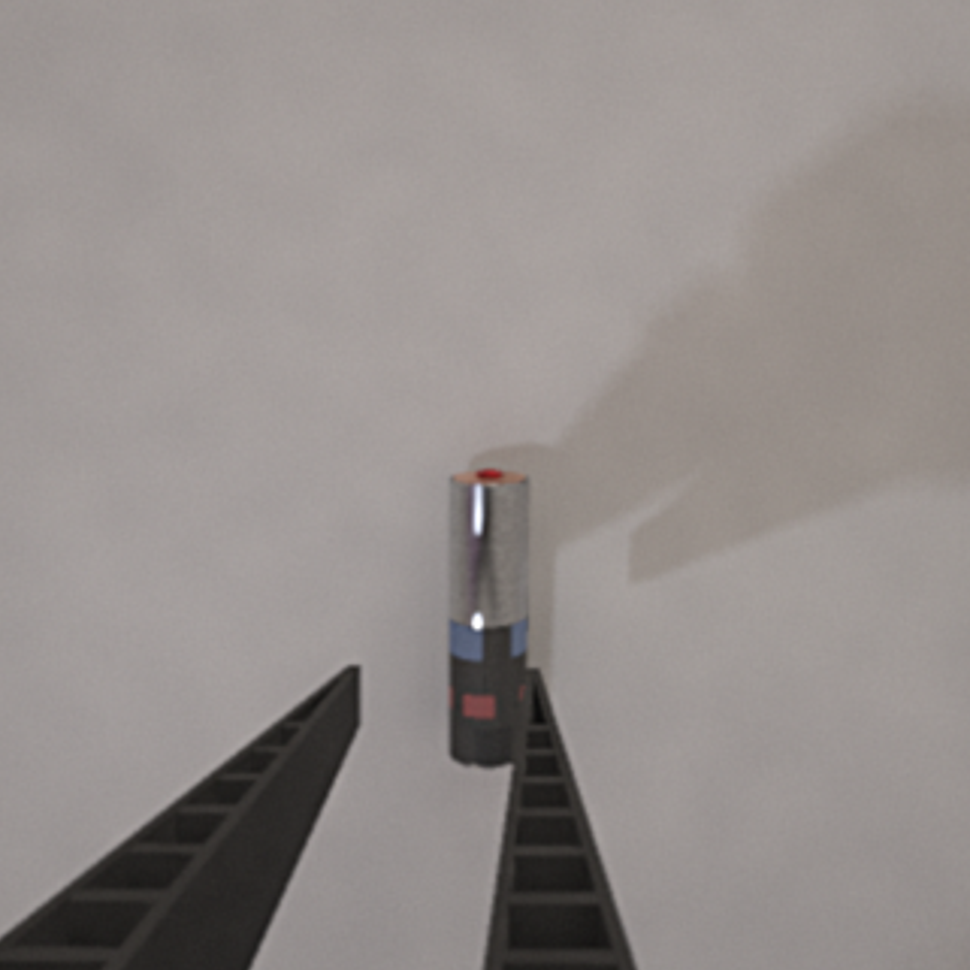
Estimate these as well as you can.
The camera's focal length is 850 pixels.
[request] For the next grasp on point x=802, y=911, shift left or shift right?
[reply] right
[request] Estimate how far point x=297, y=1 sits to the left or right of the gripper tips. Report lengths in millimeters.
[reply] 36 to the left
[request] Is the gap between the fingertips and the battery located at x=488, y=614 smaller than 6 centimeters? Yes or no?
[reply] yes
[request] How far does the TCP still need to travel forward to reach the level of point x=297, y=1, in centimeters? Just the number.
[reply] 4.1
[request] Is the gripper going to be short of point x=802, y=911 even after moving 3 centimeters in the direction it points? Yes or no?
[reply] yes
